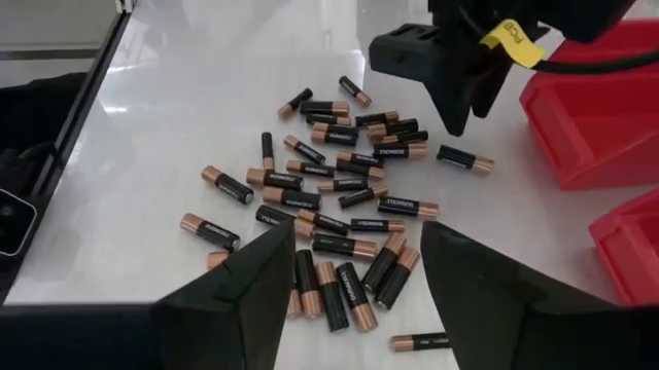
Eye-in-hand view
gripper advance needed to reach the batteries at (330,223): 14.4 cm
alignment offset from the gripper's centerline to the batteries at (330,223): 0.9 cm to the left; 6.9 cm down
